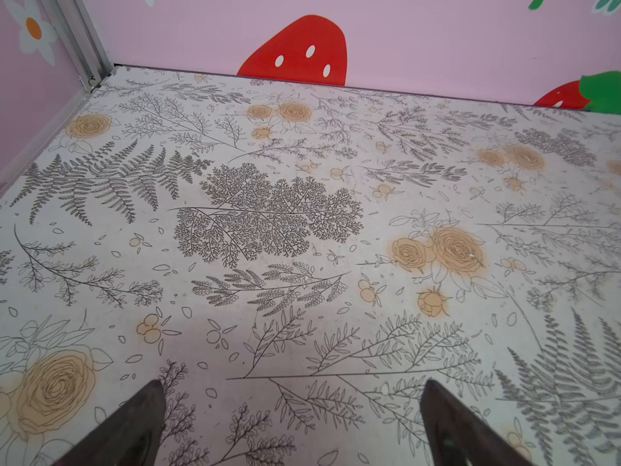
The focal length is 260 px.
- Is pixel (x=280, y=117) less than 70 centimeters away from where the picture was taken?
- yes
- Is pixel (x=309, y=251) less than 28 centimeters away from where the picture was taken?
- yes
- Is pixel (x=406, y=152) less than 61 centimeters away from where the picture was taken?
- yes
- Is pixel (x=537, y=20) less than 70 centimeters away from where the picture was taken?
- yes
- Is pixel (x=327, y=362) less than 6 centimeters away from where the picture was taken?
- no
- Is pixel (x=290, y=416) less than 20 centimeters away from where the picture was taken?
- yes
- What is the depth value of pixel (x=58, y=400)? Answer in cm. Tell me briefly.
- About 12.8 centimeters from the camera.
